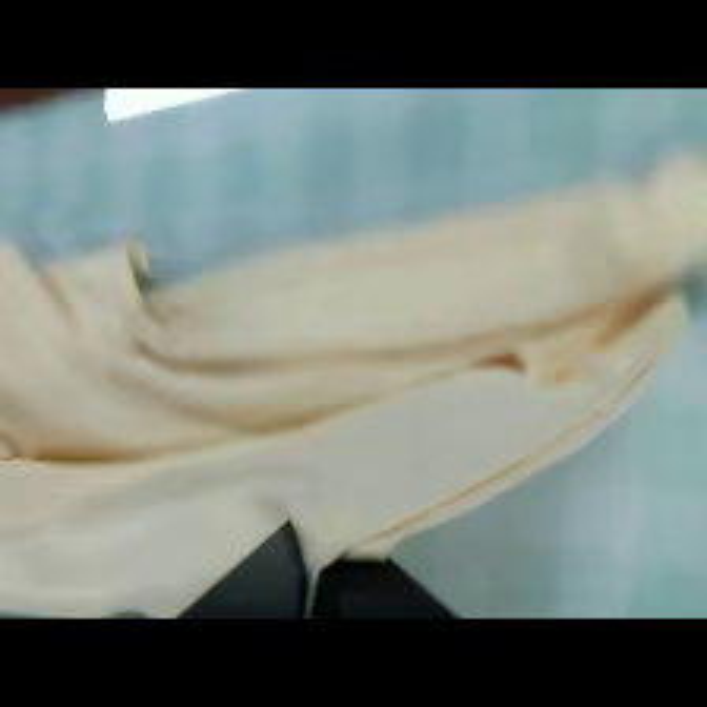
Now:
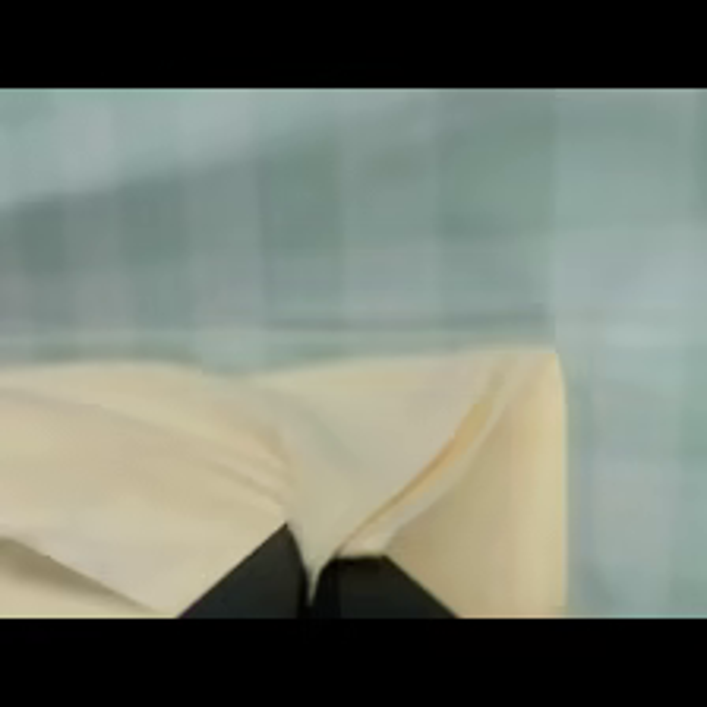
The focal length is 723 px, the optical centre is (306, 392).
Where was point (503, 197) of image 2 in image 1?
out of view
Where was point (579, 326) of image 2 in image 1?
out of view
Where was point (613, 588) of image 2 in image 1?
out of view
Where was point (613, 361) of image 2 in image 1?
out of view
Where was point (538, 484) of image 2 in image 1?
out of view
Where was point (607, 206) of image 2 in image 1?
out of view
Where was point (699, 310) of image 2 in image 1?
out of view
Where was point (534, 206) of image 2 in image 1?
out of view
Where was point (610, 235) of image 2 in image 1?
out of view
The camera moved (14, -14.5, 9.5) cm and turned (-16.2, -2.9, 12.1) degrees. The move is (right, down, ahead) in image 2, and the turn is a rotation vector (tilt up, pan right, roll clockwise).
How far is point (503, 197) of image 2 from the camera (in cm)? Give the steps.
Same point in image 1: out of view, so can't triangulate
Depth ≈ 23.9 cm
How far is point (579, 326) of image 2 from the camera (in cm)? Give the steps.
Same point in image 1: out of view, so can't triangulate
Depth ≈ 23.5 cm
